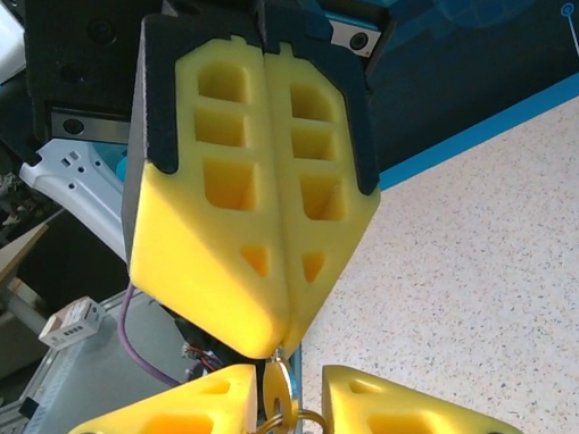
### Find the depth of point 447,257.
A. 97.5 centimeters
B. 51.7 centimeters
B

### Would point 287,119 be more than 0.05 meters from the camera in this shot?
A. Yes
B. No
A

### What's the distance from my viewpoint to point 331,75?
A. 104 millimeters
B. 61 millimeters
A

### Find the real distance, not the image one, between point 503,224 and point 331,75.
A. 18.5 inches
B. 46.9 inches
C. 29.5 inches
A

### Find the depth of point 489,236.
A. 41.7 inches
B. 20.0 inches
B

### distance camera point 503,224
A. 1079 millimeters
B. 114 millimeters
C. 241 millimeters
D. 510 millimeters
D

